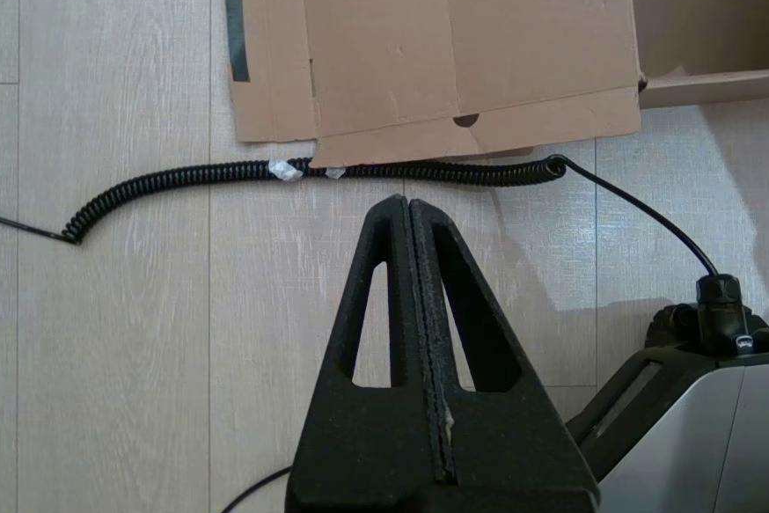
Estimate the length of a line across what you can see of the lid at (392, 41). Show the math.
True size ~ 39.0 cm
Endpoints: (229, 41), (637, 41)
Size in pixels = 637 - 229 = 408 px
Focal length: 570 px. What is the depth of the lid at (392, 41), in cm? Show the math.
Distance = focal length * true size / size in pixels = 570 * 39.0 / 408 = 54.5 cm
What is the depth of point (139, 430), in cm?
59.3
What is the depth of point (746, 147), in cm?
59.2
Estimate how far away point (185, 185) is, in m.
0.581
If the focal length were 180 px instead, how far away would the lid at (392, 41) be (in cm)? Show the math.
Distance = focal length * true size / size in pixels = 180 * 39.0 / 408 = 17.2 cm
